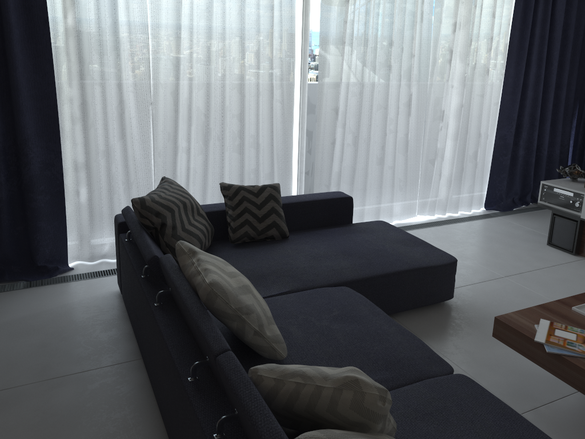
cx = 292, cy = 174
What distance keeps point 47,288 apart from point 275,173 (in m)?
1.81

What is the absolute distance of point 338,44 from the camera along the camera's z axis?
398 centimetres

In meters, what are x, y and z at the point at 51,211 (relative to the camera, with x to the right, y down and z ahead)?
(-1.59, 0.24, 3.34)

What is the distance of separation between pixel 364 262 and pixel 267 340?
3.77 ft

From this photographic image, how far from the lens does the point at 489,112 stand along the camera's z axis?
487 centimetres

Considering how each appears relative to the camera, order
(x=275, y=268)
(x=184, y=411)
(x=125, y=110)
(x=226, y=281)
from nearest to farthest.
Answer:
(x=184, y=411)
(x=226, y=281)
(x=275, y=268)
(x=125, y=110)

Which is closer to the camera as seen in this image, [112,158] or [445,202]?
[112,158]

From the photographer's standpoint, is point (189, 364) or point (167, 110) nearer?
point (189, 364)

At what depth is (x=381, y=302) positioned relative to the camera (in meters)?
2.86

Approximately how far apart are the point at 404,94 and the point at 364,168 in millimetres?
735

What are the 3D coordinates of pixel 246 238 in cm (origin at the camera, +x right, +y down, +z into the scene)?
(-28, 40, 311)

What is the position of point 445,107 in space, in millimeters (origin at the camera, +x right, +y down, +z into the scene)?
(1408, -614, 4648)

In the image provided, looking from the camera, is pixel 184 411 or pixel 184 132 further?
pixel 184 132

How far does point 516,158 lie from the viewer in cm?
517

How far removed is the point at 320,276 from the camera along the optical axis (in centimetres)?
272

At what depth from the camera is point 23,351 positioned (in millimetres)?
2518

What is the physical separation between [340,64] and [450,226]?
183cm

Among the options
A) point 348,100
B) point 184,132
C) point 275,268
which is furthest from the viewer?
point 348,100

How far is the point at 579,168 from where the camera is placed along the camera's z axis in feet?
13.9

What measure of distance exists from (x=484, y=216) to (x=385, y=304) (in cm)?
247

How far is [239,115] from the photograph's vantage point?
150 inches

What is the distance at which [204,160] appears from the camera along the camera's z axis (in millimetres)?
3753

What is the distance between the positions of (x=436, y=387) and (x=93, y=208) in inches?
101
